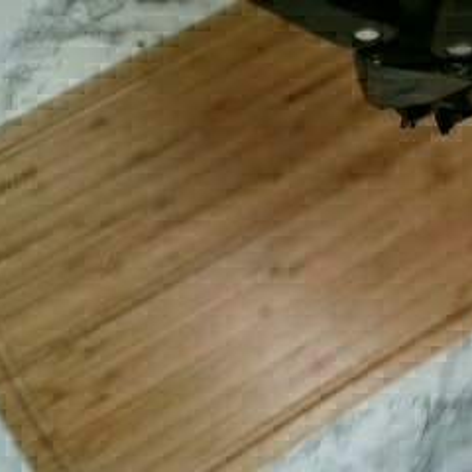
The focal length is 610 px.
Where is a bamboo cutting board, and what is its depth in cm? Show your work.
Pixel: (219, 248)
Edge pixels: (147, 52), (339, 413)
Span in pixels = √((339 - 147)² + (413 - 52)²) = 409 px
Actual span ≈ 29.8 cm
Distance from the camera = focal length × actual span / span in pixels = 610 × 29.8 / 409 = 44.4 cm
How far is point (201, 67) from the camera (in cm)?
45.2
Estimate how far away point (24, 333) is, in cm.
41.5
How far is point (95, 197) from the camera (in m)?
0.432
